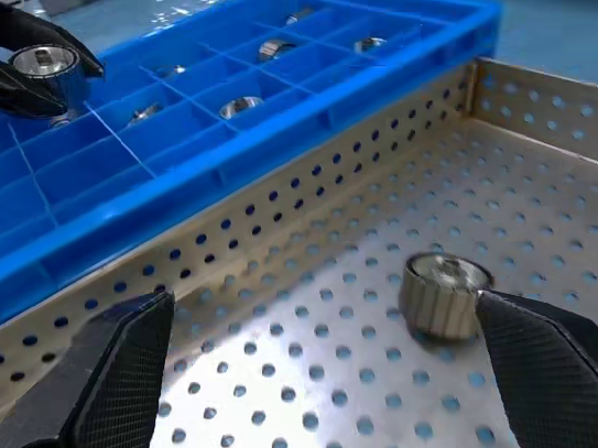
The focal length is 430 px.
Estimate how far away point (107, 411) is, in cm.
6.4
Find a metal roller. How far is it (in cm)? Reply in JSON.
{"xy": [442, 283], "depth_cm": 16.3}
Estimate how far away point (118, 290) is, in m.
0.201
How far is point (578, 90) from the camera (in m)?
0.226
